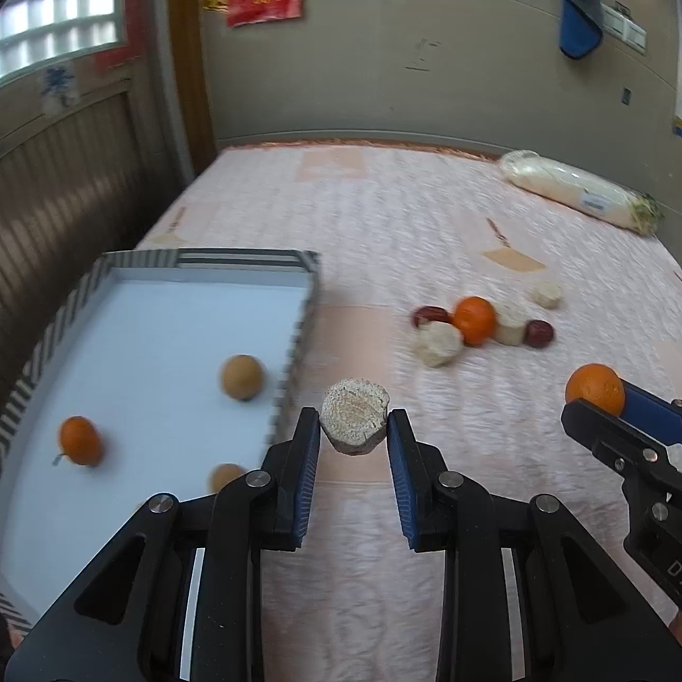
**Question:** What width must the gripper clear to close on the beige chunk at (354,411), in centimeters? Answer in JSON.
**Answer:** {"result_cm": 2.3}

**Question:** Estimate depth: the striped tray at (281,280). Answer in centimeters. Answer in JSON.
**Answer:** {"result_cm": 25.3}

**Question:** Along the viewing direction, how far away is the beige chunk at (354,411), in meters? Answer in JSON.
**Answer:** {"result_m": 0.112}

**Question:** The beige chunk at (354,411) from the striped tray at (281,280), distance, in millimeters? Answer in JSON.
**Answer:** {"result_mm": 169}

